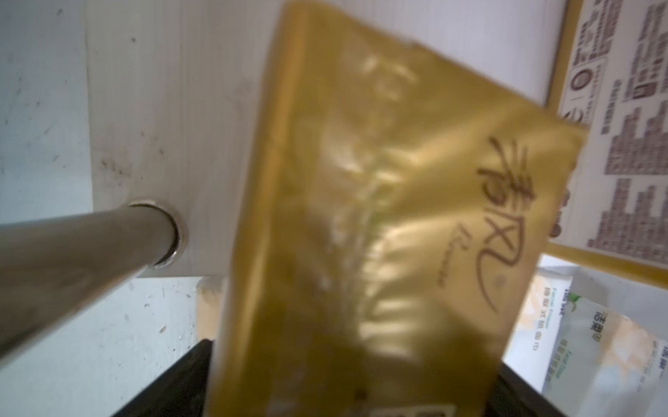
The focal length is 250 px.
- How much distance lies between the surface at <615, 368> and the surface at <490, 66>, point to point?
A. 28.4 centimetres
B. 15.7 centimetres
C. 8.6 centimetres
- A.
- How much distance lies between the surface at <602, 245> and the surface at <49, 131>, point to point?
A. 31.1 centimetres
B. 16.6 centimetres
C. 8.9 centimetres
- A.
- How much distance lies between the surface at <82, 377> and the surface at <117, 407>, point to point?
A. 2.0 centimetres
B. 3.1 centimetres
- B.
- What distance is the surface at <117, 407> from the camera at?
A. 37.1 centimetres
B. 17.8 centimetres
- B.
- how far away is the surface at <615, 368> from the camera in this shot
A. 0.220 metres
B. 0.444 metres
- A.
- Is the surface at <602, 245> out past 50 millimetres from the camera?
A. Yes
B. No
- A.
